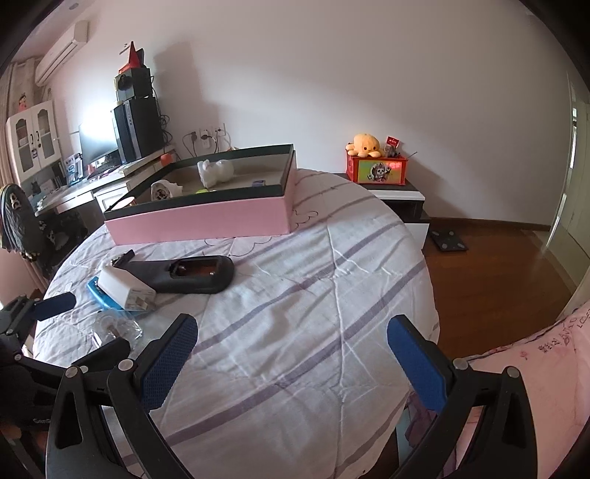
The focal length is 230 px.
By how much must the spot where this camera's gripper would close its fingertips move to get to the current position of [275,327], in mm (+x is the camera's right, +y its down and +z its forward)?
(-12, 17, 28)

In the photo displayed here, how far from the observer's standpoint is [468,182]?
1.256m

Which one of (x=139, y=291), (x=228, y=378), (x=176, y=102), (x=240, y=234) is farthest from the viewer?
(x=176, y=102)

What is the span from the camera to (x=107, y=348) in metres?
0.103

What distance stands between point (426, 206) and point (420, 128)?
573 millimetres

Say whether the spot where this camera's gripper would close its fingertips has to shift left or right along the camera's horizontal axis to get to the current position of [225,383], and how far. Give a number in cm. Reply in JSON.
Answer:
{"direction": "left", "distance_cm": 4.1}

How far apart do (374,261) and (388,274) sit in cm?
2.0

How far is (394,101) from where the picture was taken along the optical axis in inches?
40.65

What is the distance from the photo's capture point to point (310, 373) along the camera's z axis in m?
0.125

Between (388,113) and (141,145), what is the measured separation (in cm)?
144.8

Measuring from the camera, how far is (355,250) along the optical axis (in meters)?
0.219

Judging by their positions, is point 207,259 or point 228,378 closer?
point 228,378

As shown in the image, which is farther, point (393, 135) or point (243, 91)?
point (393, 135)

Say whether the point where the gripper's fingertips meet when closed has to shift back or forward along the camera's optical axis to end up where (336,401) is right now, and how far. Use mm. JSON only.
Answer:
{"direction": "back", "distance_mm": 21}

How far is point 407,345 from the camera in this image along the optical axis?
83 mm

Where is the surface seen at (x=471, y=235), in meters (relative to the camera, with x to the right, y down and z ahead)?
(1.437, -0.134, 1.378)

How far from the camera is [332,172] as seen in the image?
134.8 centimetres

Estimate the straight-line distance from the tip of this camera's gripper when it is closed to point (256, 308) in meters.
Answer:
0.052

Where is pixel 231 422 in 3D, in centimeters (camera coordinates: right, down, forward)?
(-3.3, 9.6, 9.9)

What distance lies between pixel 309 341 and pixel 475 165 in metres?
1.833

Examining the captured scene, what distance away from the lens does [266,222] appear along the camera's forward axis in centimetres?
24.9

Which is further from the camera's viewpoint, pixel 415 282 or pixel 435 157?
pixel 435 157

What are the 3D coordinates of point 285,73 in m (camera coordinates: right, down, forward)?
(-0.030, -1.014, 0.997)

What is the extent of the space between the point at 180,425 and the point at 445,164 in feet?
5.739

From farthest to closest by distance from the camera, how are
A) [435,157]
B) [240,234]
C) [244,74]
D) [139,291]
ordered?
[435,157] > [244,74] > [240,234] > [139,291]

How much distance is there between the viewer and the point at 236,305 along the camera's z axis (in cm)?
17.6

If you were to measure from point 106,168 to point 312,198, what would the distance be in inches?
63.06
